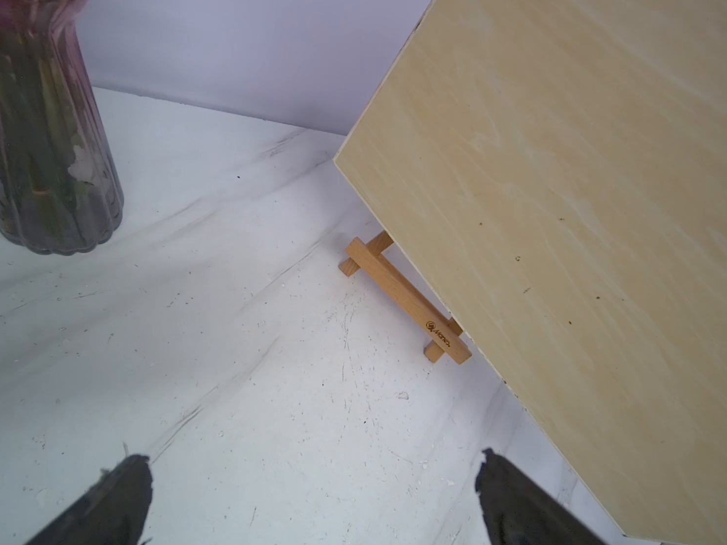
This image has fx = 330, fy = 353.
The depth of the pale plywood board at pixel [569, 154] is 213 mm.
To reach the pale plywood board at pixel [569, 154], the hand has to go right.
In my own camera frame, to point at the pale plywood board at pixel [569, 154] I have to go up.
